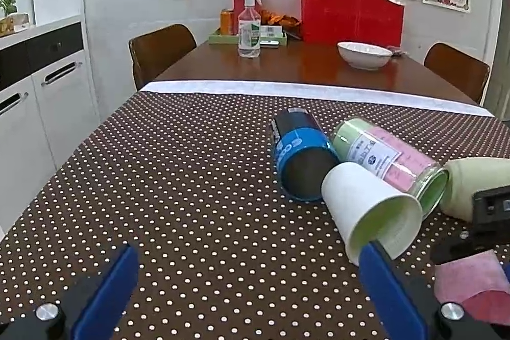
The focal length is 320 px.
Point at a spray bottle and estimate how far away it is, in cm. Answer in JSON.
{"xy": [250, 25], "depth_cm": 86.7}
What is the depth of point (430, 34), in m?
1.251
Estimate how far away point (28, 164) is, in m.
1.083
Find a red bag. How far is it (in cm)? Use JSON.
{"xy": [352, 15], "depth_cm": 108.8}
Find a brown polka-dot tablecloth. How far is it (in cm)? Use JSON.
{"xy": [193, 229], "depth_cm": 29.6}
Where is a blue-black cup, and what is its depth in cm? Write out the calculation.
Position in the image: (301, 152)
Endpoints: (275, 169), (329, 141)
Span in pixels = √((329 − 275)² + (169 − 141)²) = 61 px
Physical span ≈ 6.2 cm
Depth = focal length × physical span ÷ span in pixels = 320 × 6.2 ÷ 61 = 32.5 cm
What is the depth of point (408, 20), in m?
1.234
